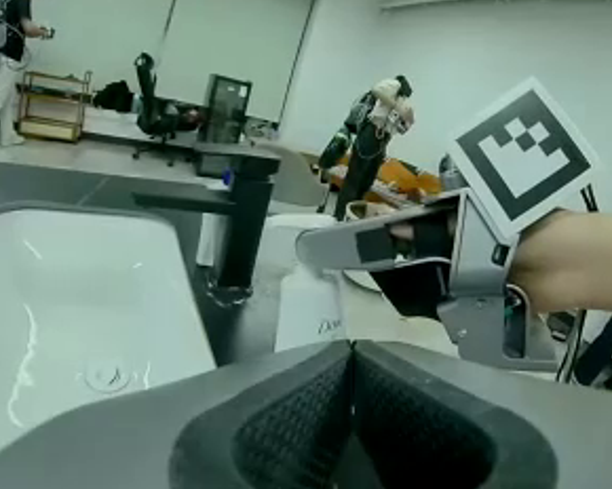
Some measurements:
Next: point (x=142, y=70) or point (x=359, y=243), which is closer to the camera?
Answer:
point (x=359, y=243)
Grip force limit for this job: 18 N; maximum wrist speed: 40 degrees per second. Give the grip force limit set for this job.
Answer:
18 N
In this photo, does the spot located at (x=315, y=313) lie less than 0.43 m from the point the shot was taken from?
Answer:
Yes.
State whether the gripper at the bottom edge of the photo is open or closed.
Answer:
closed
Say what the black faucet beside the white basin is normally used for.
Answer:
dispensing water
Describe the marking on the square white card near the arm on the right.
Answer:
a black-and-white fiducial pattern
